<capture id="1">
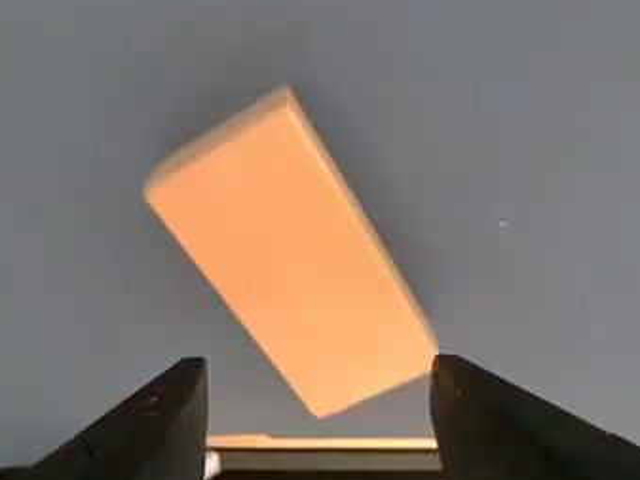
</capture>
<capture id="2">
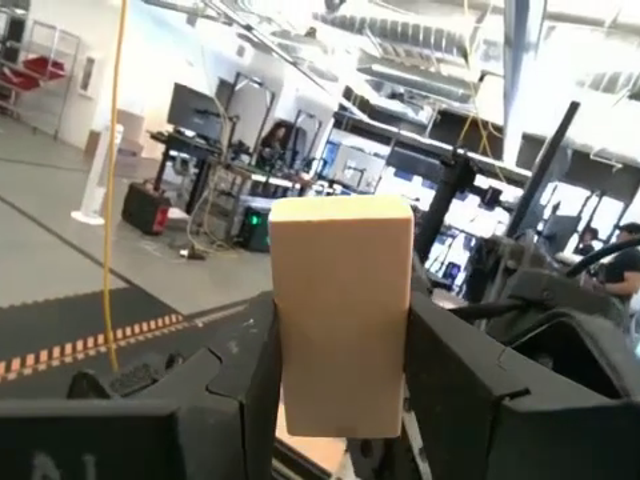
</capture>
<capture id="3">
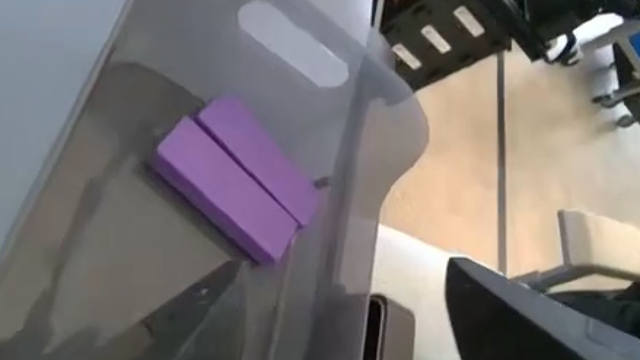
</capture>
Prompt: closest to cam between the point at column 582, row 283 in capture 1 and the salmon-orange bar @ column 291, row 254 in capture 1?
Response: The salmon-orange bar @ column 291, row 254 in capture 1 is the nearer one.

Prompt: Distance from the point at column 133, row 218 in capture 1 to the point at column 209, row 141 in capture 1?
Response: About 2.6 centimeters, straight-line.

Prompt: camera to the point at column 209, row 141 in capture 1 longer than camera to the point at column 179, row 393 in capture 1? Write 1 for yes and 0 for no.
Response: 1

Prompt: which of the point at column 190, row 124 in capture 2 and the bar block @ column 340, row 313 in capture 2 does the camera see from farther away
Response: That would be the point at column 190, row 124 in capture 2.

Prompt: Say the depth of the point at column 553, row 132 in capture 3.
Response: 288.6 centimeters.

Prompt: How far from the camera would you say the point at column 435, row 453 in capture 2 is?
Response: 8.3 centimeters from the camera.

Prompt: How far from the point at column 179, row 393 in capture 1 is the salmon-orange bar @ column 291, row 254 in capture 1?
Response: roughly 4.5 centimeters

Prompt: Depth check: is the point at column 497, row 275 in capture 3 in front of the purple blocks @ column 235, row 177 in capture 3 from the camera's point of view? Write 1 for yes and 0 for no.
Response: 1

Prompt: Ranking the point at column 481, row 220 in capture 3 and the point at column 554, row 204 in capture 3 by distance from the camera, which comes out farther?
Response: The point at column 554, row 204 in capture 3 is more distant.

